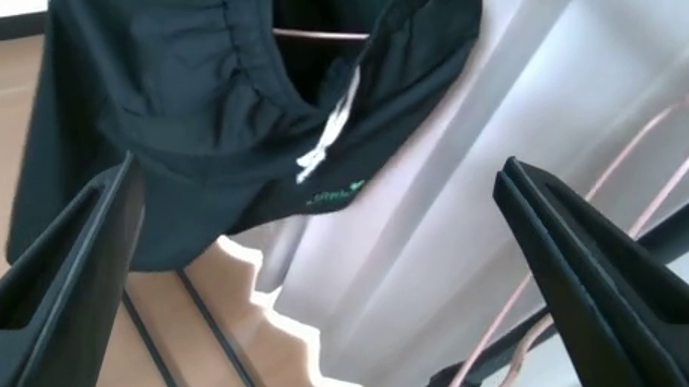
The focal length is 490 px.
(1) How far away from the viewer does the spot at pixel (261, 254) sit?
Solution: 54.2 inches
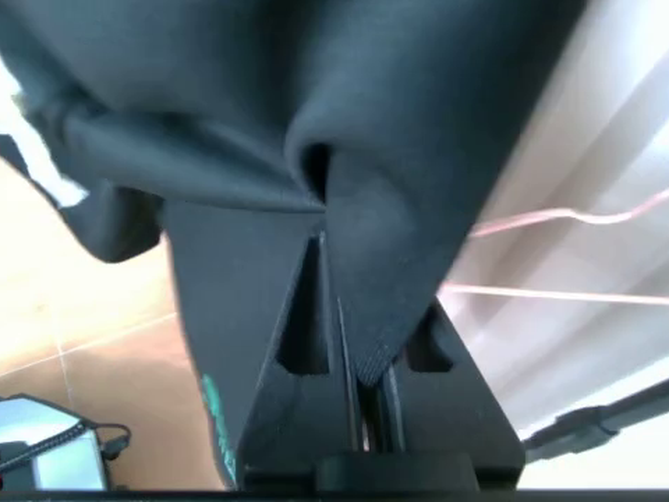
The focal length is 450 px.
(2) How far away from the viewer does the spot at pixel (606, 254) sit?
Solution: 25.4 inches
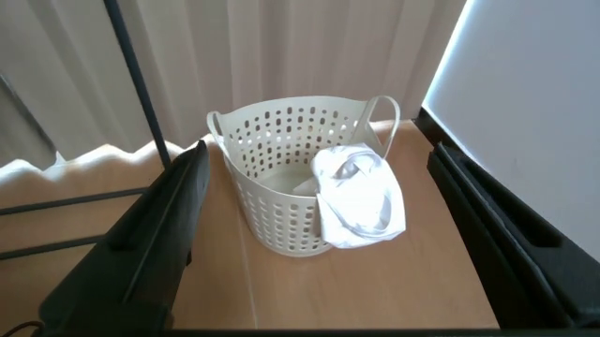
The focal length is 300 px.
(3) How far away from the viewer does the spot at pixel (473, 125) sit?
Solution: 42.0 inches
